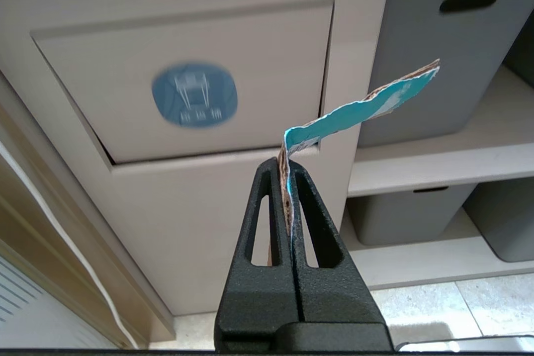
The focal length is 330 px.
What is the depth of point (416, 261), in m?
0.890
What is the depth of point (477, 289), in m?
0.862
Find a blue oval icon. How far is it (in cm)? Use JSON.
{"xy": [194, 91], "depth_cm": 38.2}
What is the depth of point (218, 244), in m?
0.620
